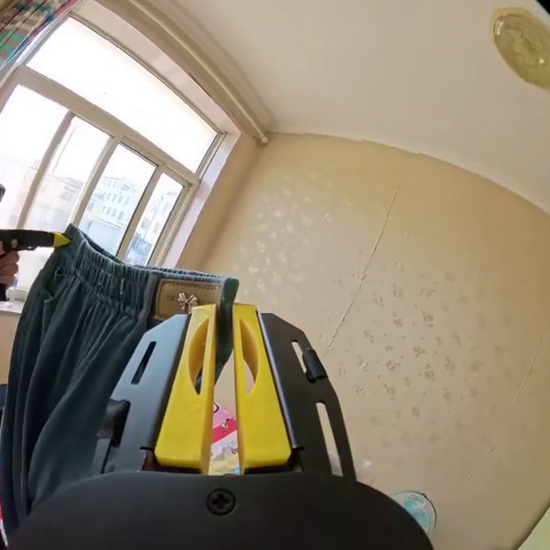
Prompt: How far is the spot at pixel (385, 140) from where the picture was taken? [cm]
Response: ~192.3 cm

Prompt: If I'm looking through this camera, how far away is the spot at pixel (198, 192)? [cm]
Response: ~214.1 cm

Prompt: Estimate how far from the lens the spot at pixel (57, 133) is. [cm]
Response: ~102.9 cm

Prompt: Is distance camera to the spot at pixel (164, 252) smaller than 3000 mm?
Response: yep

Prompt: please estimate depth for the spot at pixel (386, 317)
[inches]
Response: ~62.0 in

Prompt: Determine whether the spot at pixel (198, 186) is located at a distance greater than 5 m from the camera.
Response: nope

